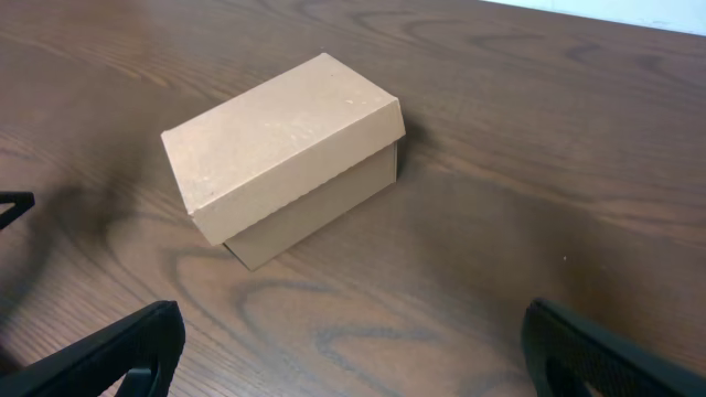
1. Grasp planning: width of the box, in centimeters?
The true width of the box is 19.3 cm.
